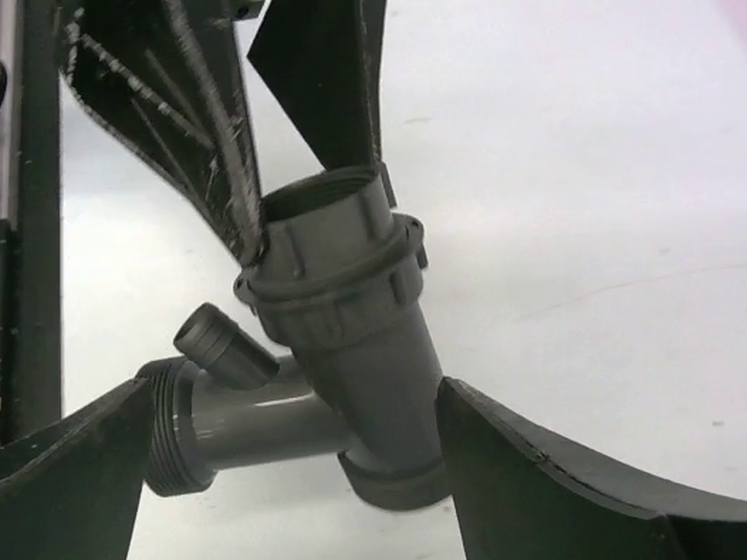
(1) Teleop here, how wide is the small spout so I can set the jaws? Don't guess: give "n/a" if it isn't shown.
Solution: Around 0.019 metres.
(2) Where in the image can you see a fitting? Don't guess: give "n/a" if it isn't shown.
Solution: <392, 367>
(3) Point to any ribbed collar. Don't guess: give "n/a" if it isn't shown.
Solution: <335, 275>
(4) Locate the threaded side branch and estimate the distance from the camera (m). Don't guess: give "n/a" if it isn't shown.
Solution: <175, 427>, 0.207 metres
